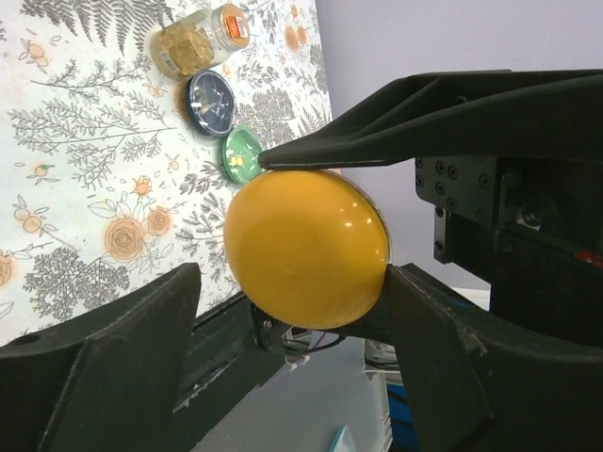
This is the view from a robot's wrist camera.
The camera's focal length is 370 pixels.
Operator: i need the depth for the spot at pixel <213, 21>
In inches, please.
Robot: 13.1 in
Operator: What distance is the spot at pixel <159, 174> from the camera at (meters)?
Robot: 0.377 m
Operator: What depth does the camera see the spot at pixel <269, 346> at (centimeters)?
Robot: 50.8 cm
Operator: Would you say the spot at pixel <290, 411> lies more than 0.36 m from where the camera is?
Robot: yes
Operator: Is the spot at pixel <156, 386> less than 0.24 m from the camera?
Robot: yes
